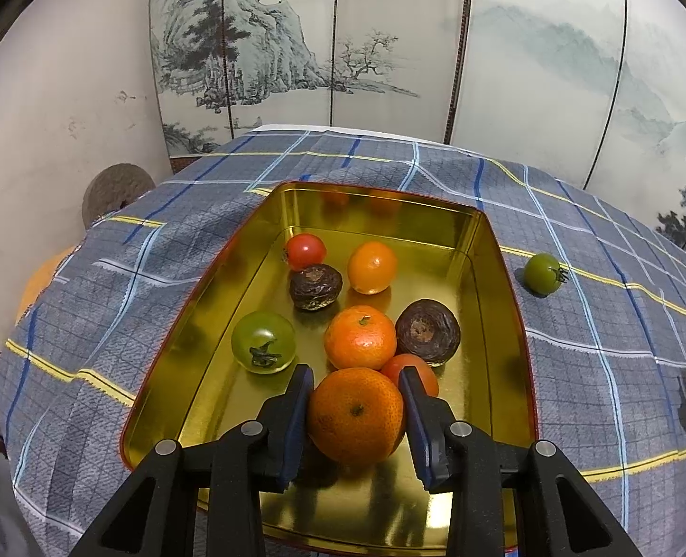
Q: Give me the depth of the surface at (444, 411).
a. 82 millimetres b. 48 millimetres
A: a. 82 millimetres
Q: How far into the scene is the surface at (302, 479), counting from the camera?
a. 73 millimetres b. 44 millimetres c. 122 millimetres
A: c. 122 millimetres
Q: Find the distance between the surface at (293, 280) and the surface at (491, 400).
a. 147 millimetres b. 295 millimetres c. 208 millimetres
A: a. 147 millimetres
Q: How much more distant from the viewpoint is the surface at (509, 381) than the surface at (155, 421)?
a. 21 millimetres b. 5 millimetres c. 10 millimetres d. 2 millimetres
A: a. 21 millimetres
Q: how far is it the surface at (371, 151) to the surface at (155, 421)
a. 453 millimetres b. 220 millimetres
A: a. 453 millimetres
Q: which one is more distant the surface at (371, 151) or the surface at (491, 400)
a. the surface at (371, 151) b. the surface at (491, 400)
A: a. the surface at (371, 151)
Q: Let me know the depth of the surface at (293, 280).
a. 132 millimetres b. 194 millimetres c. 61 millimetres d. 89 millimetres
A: b. 194 millimetres
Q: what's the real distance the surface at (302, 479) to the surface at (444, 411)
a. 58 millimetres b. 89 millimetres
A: b. 89 millimetres
